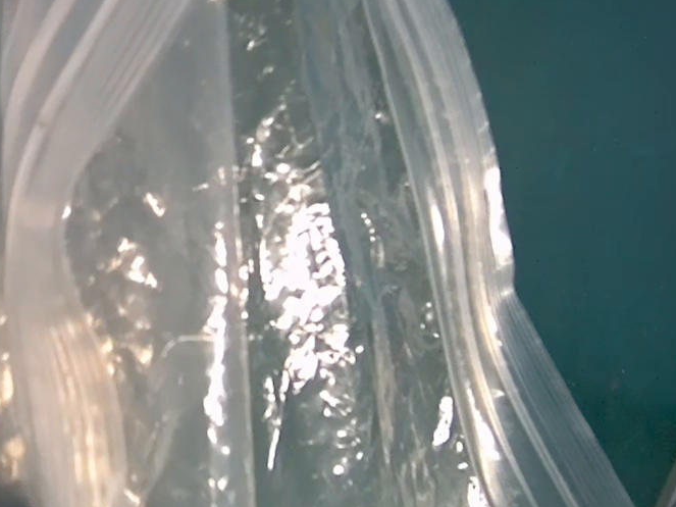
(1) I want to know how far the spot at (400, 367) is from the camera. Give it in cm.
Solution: 16.2 cm.
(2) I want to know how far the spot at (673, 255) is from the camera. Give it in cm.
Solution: 31.7 cm.
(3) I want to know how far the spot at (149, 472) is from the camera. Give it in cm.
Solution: 11.4 cm.
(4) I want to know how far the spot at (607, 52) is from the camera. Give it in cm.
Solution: 24.3 cm.
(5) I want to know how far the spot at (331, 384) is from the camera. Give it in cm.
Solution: 14.6 cm.
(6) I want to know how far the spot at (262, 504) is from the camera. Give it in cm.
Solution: 13.8 cm.
